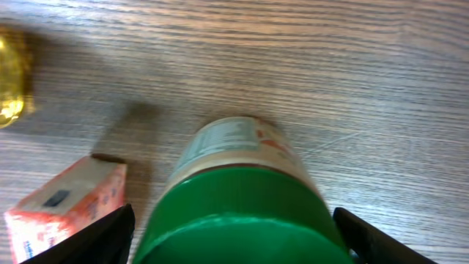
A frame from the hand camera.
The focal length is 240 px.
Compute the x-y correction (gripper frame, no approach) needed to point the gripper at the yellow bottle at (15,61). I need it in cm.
11.1 centimetres to the left, then 5.4 centimetres up

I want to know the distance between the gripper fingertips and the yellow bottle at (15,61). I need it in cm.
about 13.4 centimetres

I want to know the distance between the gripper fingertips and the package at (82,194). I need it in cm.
about 6.9 centimetres

